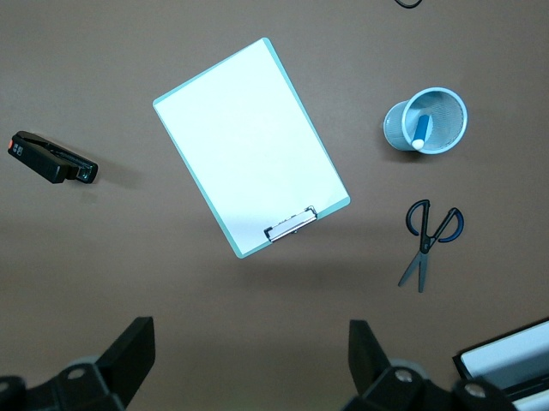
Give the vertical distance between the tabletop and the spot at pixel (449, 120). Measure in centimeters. roughly 6.5 centimeters
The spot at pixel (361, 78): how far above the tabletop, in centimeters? roughly 0.0 centimeters
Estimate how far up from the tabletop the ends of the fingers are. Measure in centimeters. roughly 41.6 centimeters
